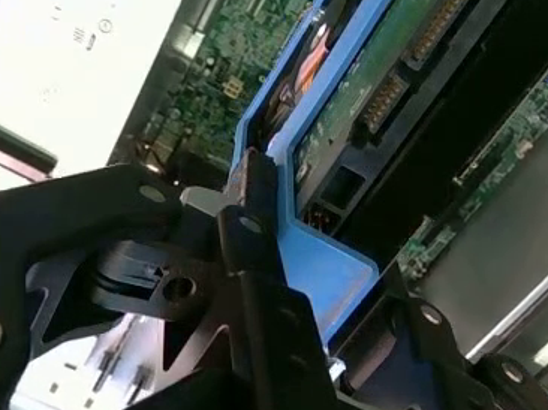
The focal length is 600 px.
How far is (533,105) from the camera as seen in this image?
426 mm

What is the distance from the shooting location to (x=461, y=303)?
0.407 meters

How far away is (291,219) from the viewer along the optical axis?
13.3 cm

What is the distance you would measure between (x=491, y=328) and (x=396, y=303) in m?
0.238

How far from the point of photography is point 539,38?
121 mm

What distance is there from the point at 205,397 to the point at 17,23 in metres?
0.258

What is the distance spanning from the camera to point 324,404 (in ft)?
0.251

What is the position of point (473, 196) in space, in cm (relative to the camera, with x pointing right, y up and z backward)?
(15.3, 0.6, -46.0)

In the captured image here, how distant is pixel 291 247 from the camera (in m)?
0.130

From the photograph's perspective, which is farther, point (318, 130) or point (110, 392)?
point (110, 392)

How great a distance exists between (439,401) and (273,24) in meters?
0.357

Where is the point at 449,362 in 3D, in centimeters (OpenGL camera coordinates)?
(3.3, -3.0, -11.0)

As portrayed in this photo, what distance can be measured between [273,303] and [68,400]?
0.593m

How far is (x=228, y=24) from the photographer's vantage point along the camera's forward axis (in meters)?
0.417

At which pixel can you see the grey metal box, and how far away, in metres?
(72, 38), 0.284 metres

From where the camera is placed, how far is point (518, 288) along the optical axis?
0.344m

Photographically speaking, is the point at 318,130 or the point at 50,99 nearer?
the point at 318,130

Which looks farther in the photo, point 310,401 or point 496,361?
point 496,361
